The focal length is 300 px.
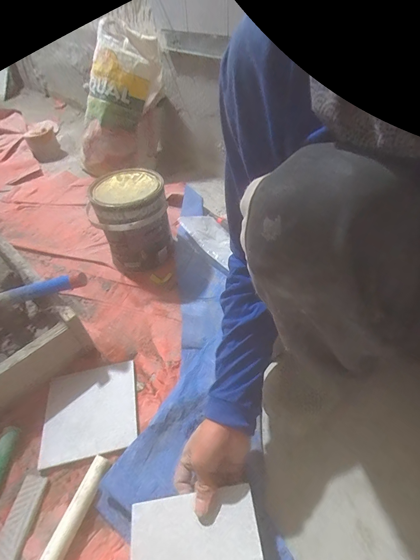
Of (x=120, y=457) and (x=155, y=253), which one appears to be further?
(x=155, y=253)

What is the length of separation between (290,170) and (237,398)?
0.29 meters

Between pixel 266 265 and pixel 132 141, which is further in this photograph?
pixel 132 141

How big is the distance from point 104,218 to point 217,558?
22.72 inches

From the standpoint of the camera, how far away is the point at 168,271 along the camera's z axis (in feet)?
2.39

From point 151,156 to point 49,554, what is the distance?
95.7 cm

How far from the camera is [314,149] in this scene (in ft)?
0.67

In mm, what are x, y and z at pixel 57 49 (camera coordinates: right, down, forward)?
(-650, -981, 1295)

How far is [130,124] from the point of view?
915 mm

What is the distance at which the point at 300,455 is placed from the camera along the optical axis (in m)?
0.45

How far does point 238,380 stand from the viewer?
1.300 ft

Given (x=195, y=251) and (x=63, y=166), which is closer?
(x=195, y=251)

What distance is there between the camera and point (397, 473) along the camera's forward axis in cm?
43.6

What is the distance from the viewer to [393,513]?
16.12 inches

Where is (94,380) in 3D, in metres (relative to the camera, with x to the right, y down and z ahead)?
(-0.206, 0.179, 0.540)

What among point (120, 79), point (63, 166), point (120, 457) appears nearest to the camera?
point (120, 457)

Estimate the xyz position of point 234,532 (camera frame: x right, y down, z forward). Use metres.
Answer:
(0.029, 0.292, 0.352)

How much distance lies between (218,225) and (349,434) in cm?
56.6

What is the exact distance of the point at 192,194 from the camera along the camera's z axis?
2.878ft

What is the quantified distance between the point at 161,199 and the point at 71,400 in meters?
0.42

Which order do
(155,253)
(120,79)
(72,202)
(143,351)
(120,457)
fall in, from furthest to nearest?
(72,202) > (120,79) > (155,253) > (143,351) > (120,457)

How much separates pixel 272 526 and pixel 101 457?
0.25m

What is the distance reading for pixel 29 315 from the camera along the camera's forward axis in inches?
23.19
